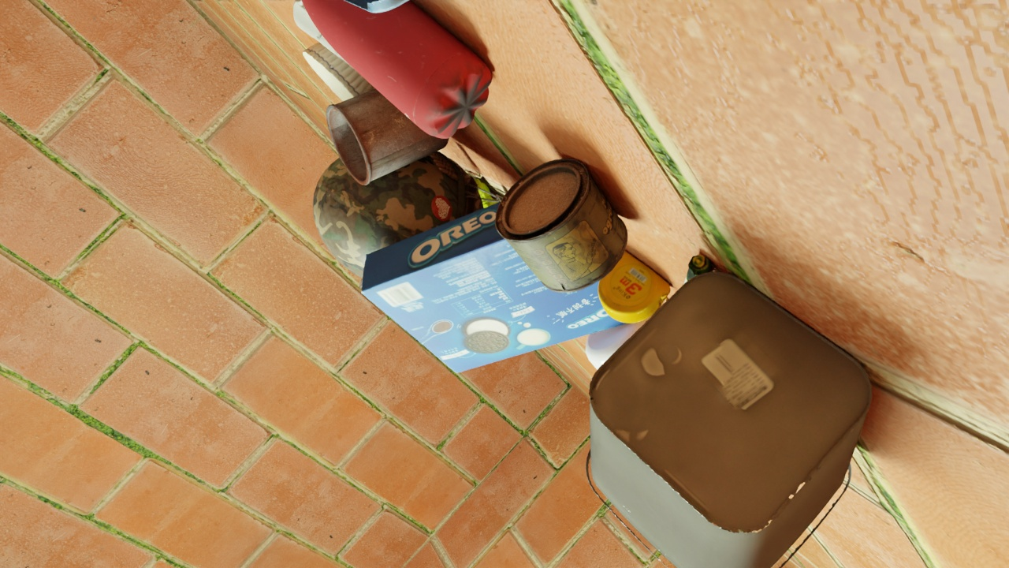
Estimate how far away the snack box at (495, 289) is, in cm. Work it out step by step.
Edges: (364, 269), (618, 322)
Physical span: about 28.6 cm
Apparent span = sqrt((618 - 364)^2 + (322 - 269)^2) = 259 px
Focal length: about 720 px
Depth = focal length * physical span / apparent span = 720 * 28.6 / 259 = 79.5 cm
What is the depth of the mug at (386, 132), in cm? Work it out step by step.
Edges: (357, 182), (447, 139)
Physical span: about 11.0 cm
Apparent span = sqrt((447 - 357)^2 + (182 - 139)^2) = 100 px
Depth = focal length * physical span / apparent span = 720 * 11.0 / 100 = 79.2 cm
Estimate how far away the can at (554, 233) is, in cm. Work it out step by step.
Edges: (526, 174), (596, 281)
Physical span: about 11.0 cm
Apparent span = sqrt((596 - 526)^2 + (281 - 174)^2) = 128 px
Depth = focal length * physical span / apparent span = 720 * 11.0 / 128 = 61.9 cm
